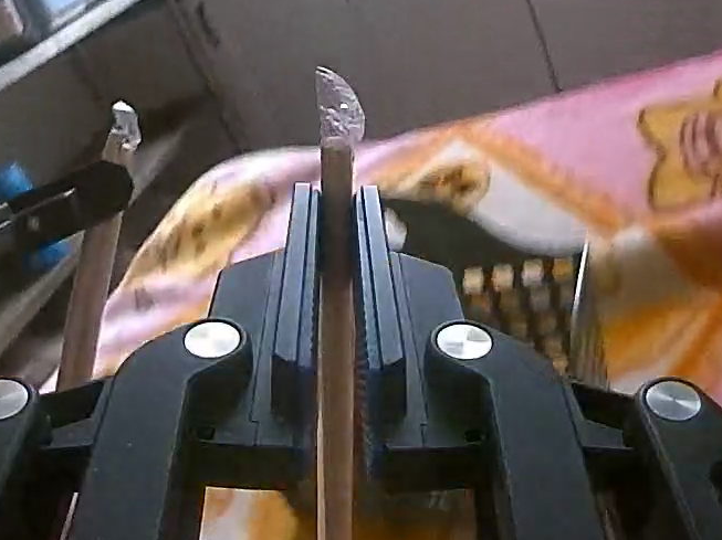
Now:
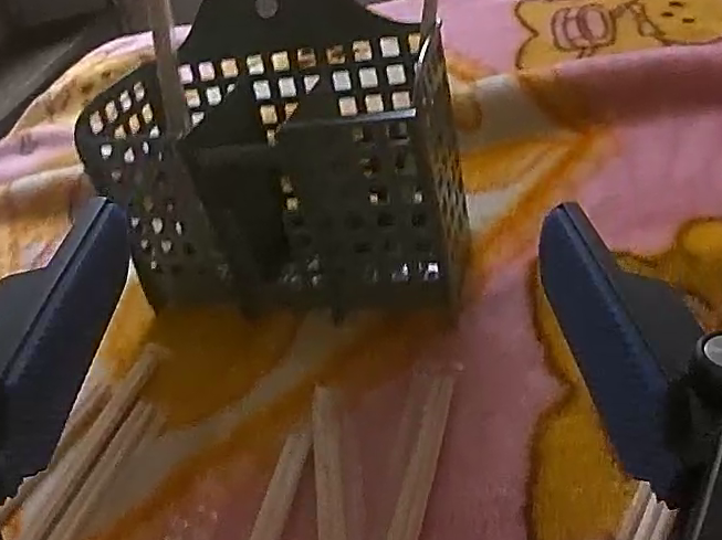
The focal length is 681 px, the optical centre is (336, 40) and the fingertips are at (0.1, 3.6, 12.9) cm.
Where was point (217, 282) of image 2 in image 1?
[361, 491]
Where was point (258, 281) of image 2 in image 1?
[402, 500]
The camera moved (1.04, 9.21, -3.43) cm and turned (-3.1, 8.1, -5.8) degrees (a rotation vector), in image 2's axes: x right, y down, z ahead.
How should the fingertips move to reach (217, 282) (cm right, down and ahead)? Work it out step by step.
Same point in image 1: (361, 491)
Lens distortion: too large to triangulate
Depth by eye ≈ 33.5 cm
Right of the camera ≈ -6.2 cm
Down from the camera ≈ 12.6 cm
Offset = (right, down, depth) − fingertips = (-6.2, 12.6, 33.5) − (0.1, 3.6, 12.9) = (-6.3, 9.0, 20.6) cm
Is that point where the fingertips would close? no
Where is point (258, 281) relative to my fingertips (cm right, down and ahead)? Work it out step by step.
Same point in image 1: (402, 500)
Lens distortion: too large to triangulate
Depth by eye ≈ 32.6 cm
Right of the camera ≈ -3.9 cm
Down from the camera ≈ 12.1 cm
Offset = (right, down, depth) − fingertips = (-3.9, 12.1, 32.6) − (0.1, 3.6, 12.9) = (-4.0, 8.5, 19.7) cm
Is that point where the fingertips would close? no
